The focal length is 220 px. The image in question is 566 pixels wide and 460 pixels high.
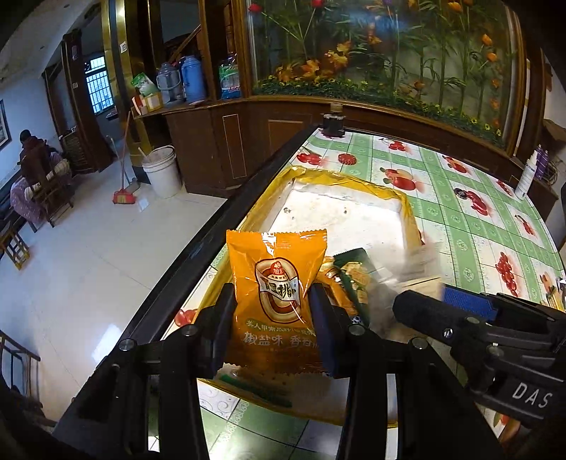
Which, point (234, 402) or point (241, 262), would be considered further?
point (234, 402)

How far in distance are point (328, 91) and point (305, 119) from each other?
234 mm

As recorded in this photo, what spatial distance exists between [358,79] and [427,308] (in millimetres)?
1331

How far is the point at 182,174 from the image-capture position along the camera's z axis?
1632 millimetres

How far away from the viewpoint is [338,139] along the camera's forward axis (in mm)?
520

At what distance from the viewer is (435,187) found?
350 mm

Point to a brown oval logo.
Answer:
(276,283)

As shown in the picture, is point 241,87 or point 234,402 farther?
point 241,87

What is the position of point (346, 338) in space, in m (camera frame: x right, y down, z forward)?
(0.028, 0.041, 0.073)

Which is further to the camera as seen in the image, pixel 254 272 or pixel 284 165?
pixel 284 165

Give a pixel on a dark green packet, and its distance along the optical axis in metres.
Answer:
(357,268), 0.194 metres

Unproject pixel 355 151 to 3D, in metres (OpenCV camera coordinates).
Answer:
(0.195, -0.190, 0.463)

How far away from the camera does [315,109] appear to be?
110.1cm

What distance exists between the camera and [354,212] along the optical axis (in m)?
0.299

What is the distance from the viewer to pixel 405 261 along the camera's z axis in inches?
8.89

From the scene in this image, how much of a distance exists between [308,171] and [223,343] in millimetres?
276

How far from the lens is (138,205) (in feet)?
5.561

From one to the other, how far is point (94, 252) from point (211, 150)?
4.051 feet

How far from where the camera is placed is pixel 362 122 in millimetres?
1046
